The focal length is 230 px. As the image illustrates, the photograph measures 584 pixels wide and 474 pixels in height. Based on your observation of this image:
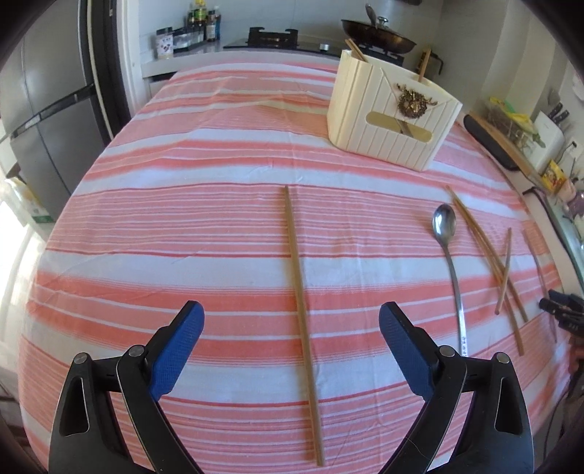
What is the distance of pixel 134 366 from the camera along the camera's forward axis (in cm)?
5.6

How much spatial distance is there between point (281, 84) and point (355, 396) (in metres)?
0.54

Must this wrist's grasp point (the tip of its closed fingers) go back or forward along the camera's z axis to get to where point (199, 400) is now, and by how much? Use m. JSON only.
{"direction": "back", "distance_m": 0.024}

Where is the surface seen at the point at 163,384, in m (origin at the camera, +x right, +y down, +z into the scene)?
(-0.046, 0.052, 0.060)

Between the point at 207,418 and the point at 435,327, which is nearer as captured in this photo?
the point at 207,418

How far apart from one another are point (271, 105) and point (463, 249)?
34.9cm

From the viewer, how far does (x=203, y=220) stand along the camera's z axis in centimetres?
18.4

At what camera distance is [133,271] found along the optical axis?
0.15m

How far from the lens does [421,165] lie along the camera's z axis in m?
0.27

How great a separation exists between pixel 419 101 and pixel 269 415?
0.33m

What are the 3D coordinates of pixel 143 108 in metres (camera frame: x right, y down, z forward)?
(-0.291, -0.265, 0.321)

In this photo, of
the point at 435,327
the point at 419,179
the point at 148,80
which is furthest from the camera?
the point at 148,80

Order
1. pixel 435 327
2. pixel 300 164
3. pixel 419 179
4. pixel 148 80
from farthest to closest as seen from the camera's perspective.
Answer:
pixel 148 80 > pixel 419 179 > pixel 300 164 > pixel 435 327

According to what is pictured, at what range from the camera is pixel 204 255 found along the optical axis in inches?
6.52

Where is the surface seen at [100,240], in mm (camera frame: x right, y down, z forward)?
(-177, -1, 157)

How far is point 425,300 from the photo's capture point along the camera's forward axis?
16.5cm

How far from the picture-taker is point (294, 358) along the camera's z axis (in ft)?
0.43

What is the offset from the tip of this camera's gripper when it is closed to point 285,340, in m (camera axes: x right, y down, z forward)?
(-0.003, 0.030, 0.007)

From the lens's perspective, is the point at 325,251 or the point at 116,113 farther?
the point at 116,113

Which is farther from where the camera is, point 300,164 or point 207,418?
point 300,164

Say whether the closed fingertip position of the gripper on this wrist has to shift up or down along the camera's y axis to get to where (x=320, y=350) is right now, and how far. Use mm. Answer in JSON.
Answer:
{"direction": "down", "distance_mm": 38}

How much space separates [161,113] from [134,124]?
53 mm

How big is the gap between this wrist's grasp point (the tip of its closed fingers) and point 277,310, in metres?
0.02

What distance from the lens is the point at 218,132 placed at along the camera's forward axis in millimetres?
260

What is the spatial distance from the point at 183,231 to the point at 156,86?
664 mm

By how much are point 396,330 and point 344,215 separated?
5.32 inches

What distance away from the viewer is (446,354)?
0.06m
